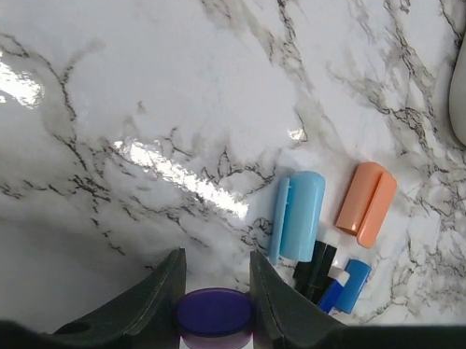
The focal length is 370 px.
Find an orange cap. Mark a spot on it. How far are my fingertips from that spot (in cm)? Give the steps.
Where the fingertips would meet: pixel (218, 261), depth: about 14.9 cm
Orange cap: pixel (374, 187), depth: about 19.1 cm
Forward = object depth - fingertip depth = 19.1 - 14.9 = 4.2 cm
Right of the fingertips: about 8.0 cm
Down from the fingertips: about -3.4 cm
Distance = sqrt(forward^2 + right^2 + down^2) = sqrt(4.2^2 + 8.0^2 + (-3.4)^2) = 9.7 cm
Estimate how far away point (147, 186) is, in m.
0.140
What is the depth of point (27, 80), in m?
0.113
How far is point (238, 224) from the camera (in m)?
0.167
